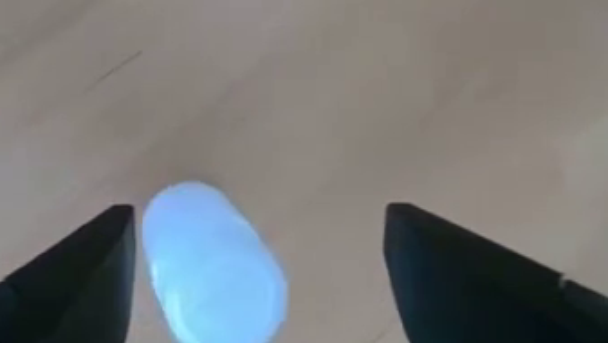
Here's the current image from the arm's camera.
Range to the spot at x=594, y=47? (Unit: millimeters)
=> About 241 mm.
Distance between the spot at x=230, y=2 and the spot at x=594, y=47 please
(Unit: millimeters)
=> About 144 mm.
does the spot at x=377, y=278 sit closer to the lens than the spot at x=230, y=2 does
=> No.
